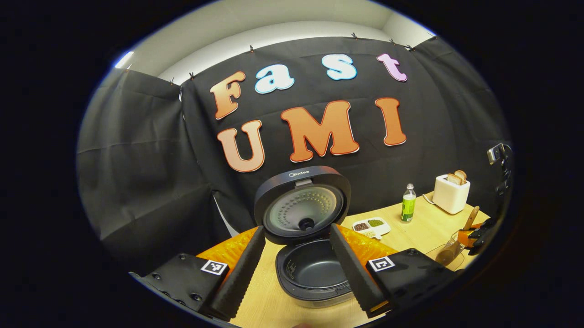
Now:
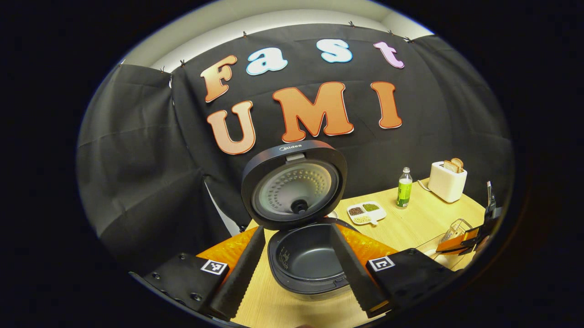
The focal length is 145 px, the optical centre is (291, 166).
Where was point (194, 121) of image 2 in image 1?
[204, 137]
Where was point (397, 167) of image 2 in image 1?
[401, 182]
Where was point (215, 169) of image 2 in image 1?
[224, 185]
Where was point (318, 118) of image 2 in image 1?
[324, 138]
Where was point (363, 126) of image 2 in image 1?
[369, 144]
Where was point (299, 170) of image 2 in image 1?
[306, 192]
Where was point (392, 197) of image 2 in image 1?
[396, 212]
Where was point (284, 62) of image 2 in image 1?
[291, 80]
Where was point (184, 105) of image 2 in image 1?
[194, 120]
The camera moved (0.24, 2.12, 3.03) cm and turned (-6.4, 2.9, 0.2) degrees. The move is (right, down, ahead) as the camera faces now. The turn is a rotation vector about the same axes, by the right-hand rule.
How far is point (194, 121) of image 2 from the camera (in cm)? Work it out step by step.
In image 1: (204, 137)
Lens distortion: too large to triangulate
Depth ≈ 77.9 cm
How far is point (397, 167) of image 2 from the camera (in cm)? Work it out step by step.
In image 1: (401, 182)
Lens distortion: too large to triangulate
Depth ≈ 65.0 cm
